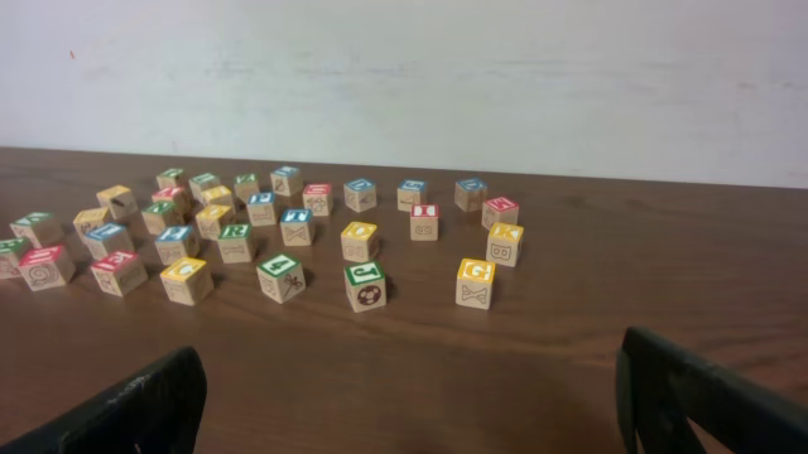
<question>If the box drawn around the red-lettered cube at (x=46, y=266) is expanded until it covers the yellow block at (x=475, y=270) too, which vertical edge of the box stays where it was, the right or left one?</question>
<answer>left</answer>
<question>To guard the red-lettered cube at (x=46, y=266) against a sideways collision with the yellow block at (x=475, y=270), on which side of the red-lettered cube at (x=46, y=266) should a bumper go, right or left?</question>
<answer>right</answer>
